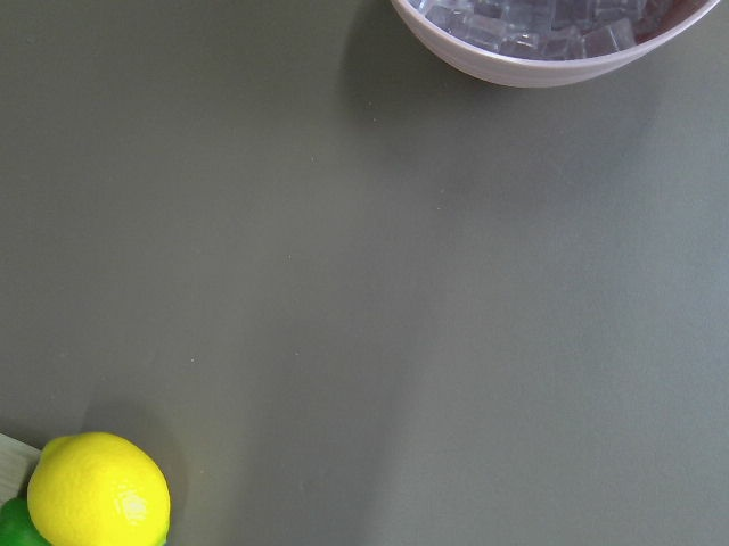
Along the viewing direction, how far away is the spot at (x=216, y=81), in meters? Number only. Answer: 0.370
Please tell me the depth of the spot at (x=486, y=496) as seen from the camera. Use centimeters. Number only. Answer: 33.1
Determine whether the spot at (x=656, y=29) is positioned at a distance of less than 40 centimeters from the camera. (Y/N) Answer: Y
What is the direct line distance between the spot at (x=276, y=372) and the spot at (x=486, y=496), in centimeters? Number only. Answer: 15.6
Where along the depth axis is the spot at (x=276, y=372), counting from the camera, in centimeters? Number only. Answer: 35.1
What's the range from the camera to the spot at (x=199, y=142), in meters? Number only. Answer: 0.368
